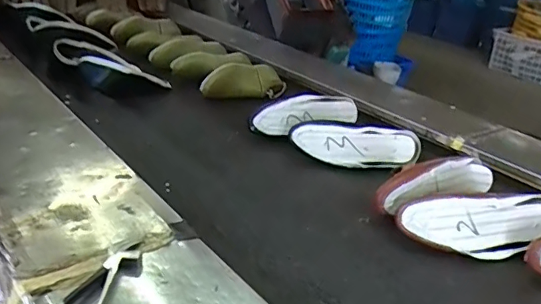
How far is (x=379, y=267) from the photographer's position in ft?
2.448

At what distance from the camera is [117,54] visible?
1478 mm

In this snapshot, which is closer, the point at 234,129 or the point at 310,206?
the point at 310,206

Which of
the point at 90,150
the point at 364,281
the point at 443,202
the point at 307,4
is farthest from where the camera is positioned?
the point at 307,4

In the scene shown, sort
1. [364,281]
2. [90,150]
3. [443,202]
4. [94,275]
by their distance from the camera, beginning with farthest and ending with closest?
[90,150]
[443,202]
[364,281]
[94,275]

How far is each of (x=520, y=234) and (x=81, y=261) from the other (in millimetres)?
643

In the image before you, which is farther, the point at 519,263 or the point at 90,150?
the point at 90,150

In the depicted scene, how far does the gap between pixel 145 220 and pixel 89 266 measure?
123 mm

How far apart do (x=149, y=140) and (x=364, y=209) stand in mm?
464

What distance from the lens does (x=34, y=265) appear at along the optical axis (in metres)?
0.612

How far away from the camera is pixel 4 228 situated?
0.659 metres

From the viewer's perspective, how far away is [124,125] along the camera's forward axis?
105.4 cm

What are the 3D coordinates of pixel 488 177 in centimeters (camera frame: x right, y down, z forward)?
(40.4, 4.7, 94.1)

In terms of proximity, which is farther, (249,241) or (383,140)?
(383,140)

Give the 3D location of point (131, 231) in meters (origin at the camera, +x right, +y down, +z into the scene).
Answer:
(-0.194, 0.111, 0.707)

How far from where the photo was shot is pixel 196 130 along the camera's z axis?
3.761ft

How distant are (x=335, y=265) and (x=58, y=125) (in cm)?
55.9

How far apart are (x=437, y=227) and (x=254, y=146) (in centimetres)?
44.7

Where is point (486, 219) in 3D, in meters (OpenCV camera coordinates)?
(0.333, 0.104, 0.785)

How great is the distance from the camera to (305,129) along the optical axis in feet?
3.432

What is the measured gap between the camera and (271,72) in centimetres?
141.9

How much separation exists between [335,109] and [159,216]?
1.756 feet

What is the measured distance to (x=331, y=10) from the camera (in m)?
2.047
